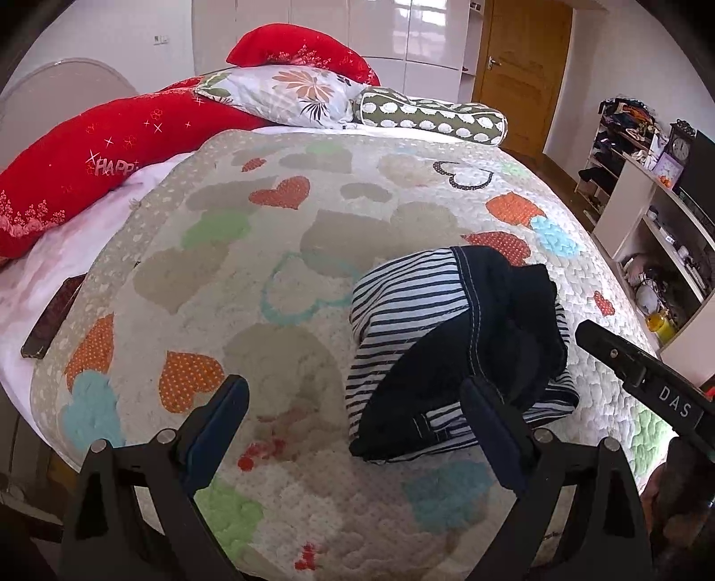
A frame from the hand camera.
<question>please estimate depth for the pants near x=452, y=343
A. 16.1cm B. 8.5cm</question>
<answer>A.</answer>
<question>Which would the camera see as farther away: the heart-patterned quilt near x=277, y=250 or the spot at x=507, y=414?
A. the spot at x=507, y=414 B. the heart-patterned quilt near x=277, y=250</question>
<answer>B.</answer>
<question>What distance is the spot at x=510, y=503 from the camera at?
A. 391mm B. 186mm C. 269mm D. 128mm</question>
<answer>D.</answer>
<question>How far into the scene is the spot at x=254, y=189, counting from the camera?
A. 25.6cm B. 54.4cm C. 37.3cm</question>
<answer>C.</answer>
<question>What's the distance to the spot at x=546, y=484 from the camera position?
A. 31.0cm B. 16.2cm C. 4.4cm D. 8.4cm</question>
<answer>C.</answer>
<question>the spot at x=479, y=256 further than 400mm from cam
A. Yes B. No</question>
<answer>B.</answer>
